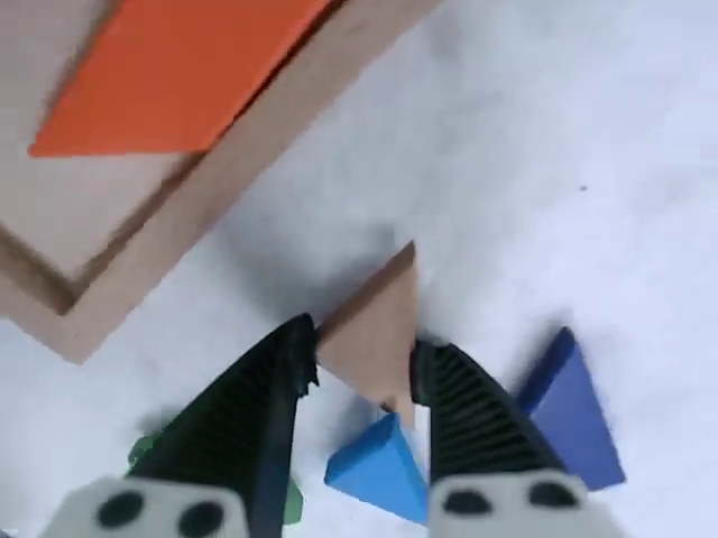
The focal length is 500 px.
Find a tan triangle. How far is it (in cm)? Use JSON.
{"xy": [376, 304], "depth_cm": 10.4}
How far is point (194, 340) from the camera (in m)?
0.120
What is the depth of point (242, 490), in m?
0.079
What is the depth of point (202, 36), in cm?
8.3
